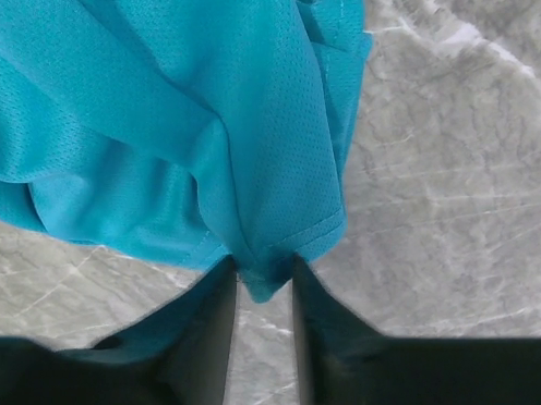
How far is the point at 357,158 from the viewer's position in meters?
0.18

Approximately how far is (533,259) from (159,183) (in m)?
0.22

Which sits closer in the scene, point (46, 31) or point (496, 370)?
point (496, 370)

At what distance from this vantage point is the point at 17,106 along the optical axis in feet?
0.37

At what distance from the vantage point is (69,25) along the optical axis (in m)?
0.10

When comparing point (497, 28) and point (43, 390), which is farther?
point (497, 28)

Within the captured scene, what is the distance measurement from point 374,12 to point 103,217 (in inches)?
4.61

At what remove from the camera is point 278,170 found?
133mm

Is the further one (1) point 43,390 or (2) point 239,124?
(2) point 239,124

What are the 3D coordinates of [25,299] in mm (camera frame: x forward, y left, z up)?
(208, 119, -48)

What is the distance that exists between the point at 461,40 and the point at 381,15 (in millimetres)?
34

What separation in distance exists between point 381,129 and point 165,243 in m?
0.10

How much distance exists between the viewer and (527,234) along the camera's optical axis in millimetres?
232

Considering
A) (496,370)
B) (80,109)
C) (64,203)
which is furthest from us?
(64,203)

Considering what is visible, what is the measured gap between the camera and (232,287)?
0.435 ft

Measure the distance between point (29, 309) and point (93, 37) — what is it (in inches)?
6.45

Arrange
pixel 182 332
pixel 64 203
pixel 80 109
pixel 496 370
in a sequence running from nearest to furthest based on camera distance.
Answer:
1. pixel 496 370
2. pixel 182 332
3. pixel 80 109
4. pixel 64 203

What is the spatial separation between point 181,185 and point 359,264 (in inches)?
4.58

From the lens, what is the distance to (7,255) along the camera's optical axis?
189mm

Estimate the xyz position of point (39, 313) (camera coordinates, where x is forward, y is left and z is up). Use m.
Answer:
(0.215, 0.116, -0.056)

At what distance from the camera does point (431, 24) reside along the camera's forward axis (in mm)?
152

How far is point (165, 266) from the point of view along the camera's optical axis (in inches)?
8.11

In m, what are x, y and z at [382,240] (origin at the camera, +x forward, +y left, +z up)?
(0.218, -0.057, -0.019)
